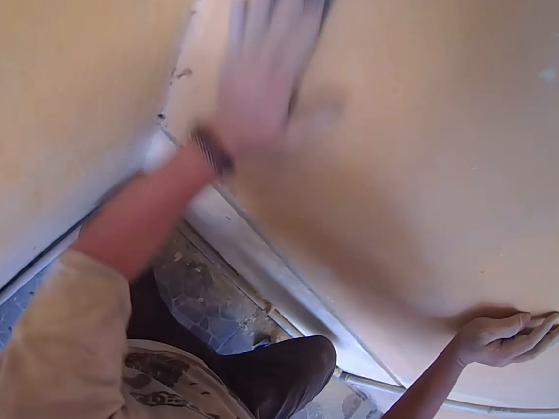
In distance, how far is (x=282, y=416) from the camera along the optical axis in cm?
47.6

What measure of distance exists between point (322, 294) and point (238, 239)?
0.197 m

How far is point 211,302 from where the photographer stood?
0.725 meters

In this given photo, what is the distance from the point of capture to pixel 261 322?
0.778 metres

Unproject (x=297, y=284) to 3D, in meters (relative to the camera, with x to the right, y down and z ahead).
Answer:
(0.038, 0.147, 0.574)

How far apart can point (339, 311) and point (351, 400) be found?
0.598 metres

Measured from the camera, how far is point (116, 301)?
0.769ft

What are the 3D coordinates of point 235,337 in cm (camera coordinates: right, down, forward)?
(-10.3, 34.5, 74.3)

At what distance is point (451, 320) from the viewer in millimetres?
315

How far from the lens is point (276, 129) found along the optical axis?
24.7 cm

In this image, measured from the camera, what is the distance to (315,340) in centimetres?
62.6

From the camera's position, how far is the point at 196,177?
0.276 metres

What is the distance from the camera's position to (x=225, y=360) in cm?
48.9

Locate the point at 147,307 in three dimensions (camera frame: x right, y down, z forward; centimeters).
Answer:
(-24.5, 19.7, 51.6)
